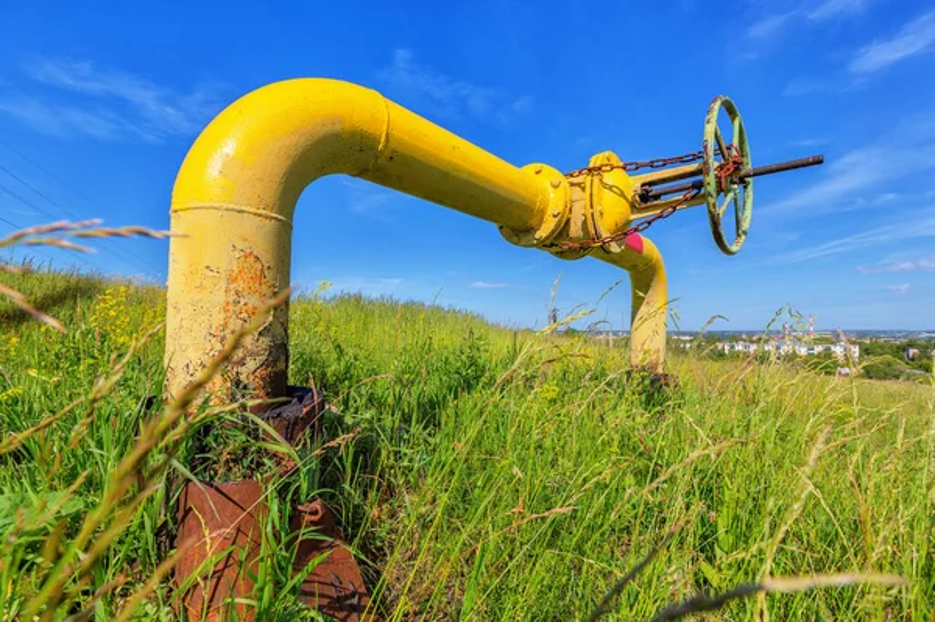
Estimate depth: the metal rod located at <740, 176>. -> Approx. 2.21 m
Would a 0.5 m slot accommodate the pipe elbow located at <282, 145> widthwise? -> Yes
